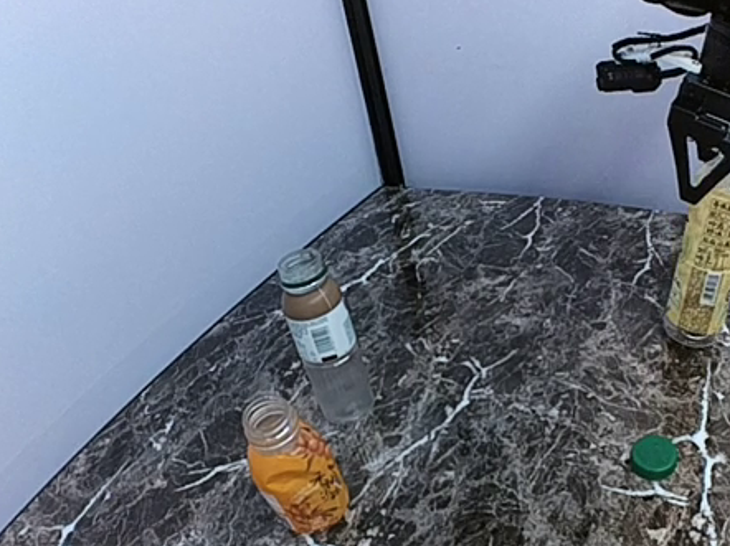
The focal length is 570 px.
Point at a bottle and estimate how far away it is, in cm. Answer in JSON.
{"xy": [314, 305], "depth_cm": 45.0}
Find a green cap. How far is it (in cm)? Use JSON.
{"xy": [656, 456], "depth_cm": 42.3}
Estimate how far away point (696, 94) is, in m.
0.360
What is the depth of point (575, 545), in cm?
38.7
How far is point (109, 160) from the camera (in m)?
0.566
